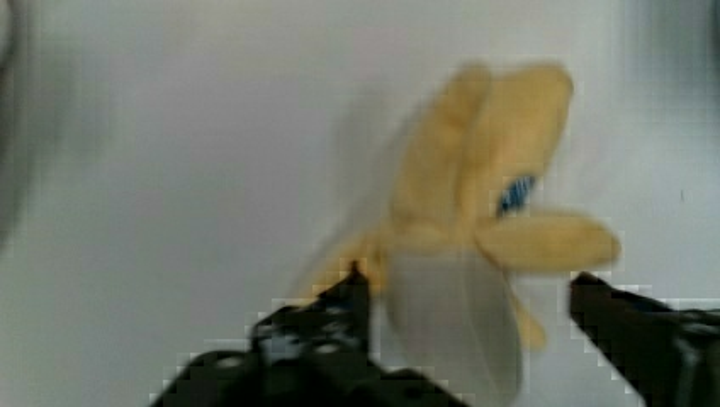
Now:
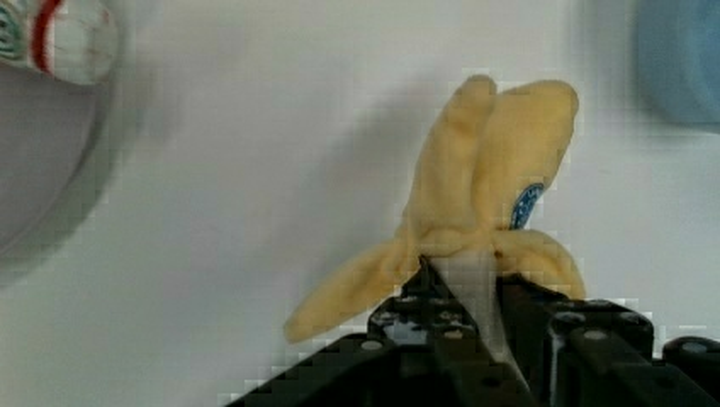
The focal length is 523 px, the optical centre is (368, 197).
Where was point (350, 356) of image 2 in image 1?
on the gripper
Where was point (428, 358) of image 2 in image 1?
on the gripper
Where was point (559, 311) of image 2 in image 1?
on the gripper
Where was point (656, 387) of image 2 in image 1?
on the gripper
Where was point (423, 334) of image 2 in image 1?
on the gripper
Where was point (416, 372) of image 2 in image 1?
on the gripper
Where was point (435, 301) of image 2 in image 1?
on the gripper
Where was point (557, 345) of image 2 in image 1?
on the gripper
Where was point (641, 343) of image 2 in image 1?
on the gripper
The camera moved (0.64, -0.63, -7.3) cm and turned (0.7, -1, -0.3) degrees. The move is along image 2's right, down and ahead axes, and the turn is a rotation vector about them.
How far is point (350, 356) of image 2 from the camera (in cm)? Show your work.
In image 1: it moves with the camera, so can't triangulate
Depth by eye ≈ 10.2 cm
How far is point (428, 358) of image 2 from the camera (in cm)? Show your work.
In image 1: it moves with the camera, so can't triangulate
Depth by eye ≈ 10.4 cm
